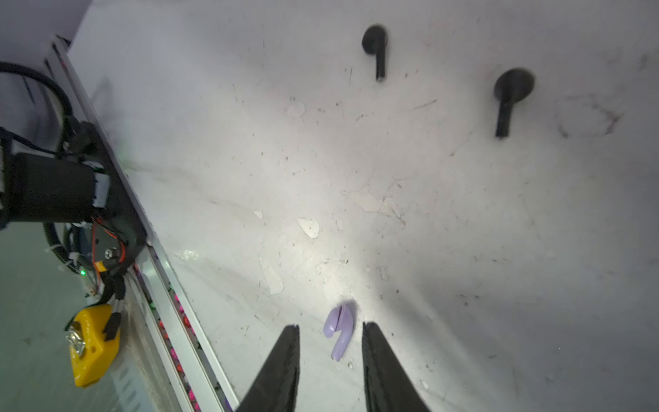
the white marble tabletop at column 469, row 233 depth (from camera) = 12.8 centimetres
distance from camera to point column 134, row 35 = 28.3 centimetres
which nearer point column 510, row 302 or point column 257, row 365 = point column 510, row 302
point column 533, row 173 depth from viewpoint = 11.9 centimetres
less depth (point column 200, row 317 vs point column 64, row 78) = point column 200, row 317
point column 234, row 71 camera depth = 20.9 centimetres
